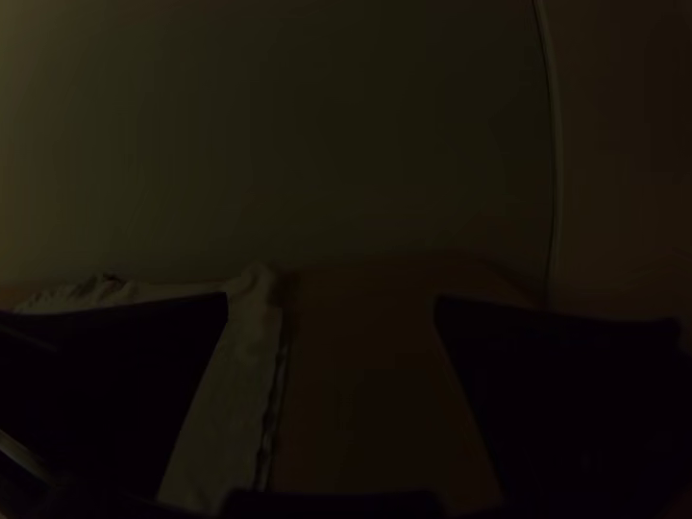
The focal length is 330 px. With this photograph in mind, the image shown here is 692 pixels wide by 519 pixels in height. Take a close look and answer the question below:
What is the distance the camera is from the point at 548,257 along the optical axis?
0.67 m

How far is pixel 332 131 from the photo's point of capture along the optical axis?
1.740 feet

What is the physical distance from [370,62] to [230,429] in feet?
1.84

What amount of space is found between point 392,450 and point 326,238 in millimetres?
428

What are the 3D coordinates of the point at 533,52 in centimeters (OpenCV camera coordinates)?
(40.7, -42.0, 51.1)

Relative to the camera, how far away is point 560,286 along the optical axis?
68.7 cm

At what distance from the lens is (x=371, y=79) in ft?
1.66

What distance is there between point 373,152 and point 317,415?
439 millimetres

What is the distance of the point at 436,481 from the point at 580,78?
765 mm

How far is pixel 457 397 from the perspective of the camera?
0.838 feet

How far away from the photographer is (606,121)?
0.51 meters

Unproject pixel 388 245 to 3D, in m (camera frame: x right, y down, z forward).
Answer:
(0.079, -0.025, 0.612)

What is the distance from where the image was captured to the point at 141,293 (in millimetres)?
507

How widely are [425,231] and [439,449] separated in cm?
45.5

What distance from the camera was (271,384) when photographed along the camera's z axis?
0.29m

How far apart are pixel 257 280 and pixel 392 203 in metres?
0.27

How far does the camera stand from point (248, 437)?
230 millimetres

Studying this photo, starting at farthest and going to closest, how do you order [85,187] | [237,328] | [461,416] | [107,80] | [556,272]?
[556,272], [85,187], [107,80], [237,328], [461,416]

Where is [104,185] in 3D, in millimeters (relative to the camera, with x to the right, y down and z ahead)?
(-481, -134, 518)

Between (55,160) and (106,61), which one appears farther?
(55,160)

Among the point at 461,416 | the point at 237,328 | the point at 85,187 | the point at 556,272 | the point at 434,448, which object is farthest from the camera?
the point at 556,272

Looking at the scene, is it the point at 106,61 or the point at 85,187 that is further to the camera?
the point at 85,187

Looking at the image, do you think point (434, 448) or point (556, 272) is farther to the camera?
point (556, 272)
